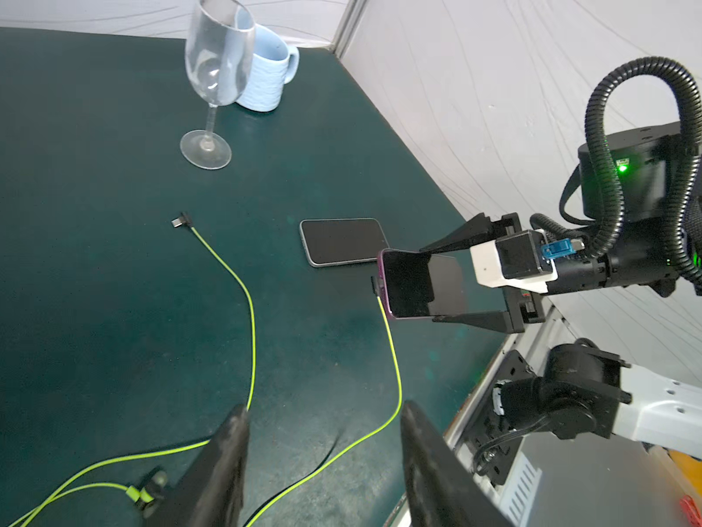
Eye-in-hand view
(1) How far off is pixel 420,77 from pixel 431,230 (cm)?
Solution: 33.9cm
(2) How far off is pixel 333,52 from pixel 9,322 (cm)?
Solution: 81.6cm
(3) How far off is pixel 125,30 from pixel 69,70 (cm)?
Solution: 12.5cm
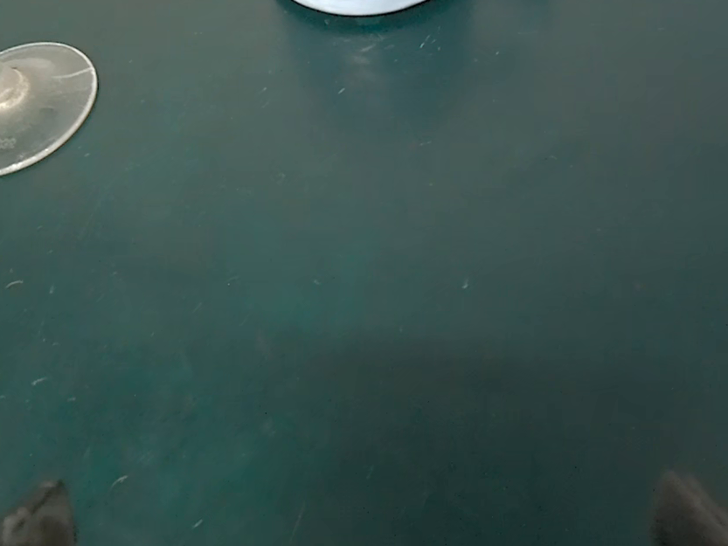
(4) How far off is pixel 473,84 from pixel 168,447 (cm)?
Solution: 16.5cm
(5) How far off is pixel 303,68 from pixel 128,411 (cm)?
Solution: 14.3cm
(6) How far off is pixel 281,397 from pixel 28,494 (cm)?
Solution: 7.4cm
